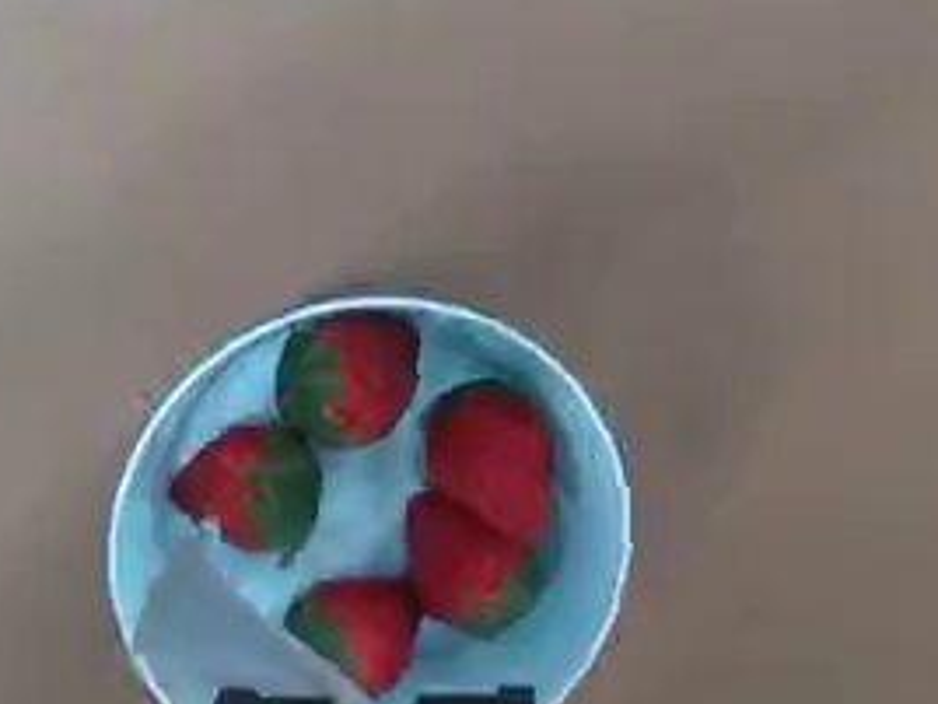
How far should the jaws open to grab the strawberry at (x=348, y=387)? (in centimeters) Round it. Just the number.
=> 3
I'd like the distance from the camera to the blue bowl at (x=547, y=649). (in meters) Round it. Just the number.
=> 0.33
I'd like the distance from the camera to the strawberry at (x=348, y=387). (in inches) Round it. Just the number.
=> 12
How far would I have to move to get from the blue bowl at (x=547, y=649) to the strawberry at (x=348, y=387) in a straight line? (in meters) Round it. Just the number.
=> 0.08
